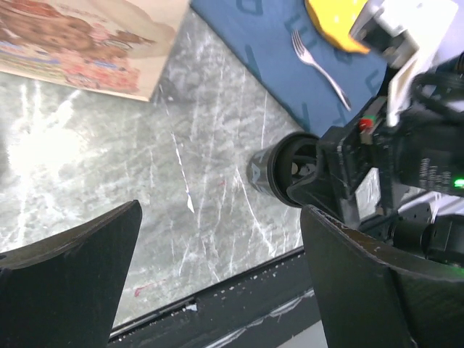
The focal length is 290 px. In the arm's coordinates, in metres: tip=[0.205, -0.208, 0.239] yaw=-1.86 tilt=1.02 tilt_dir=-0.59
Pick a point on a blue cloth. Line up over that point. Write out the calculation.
Blue cloth: at (255, 28)
Spot straight below the gripper: (149, 200)
Gap right in the picture ≈ 0.138 m
Gap up in the picture ≈ 0.250 m
Picture right, in the arm's axes = (cos(yaw), sin(yaw)) = (cos(-1.86), sin(-1.86)) = (-0.285, -0.958)
Picture up, in the arm's axes = (-sin(yaw), cos(yaw)) = (0.958, -0.285)
Move = gap right × picture right + gap up × picture up = 0.138 × (-0.285, -0.958) + 0.250 × (0.958, -0.285) = (0.200, -0.203) m
Goal = tip + move = (0.205, -0.208) + (0.200, -0.203) = (0.405, -0.411) m
Distance to move = √(0.200² + (-0.203)²) = 0.285 m
Lined up before the move (within 0.02 m)? 0.285 ≥ 0.02, so no
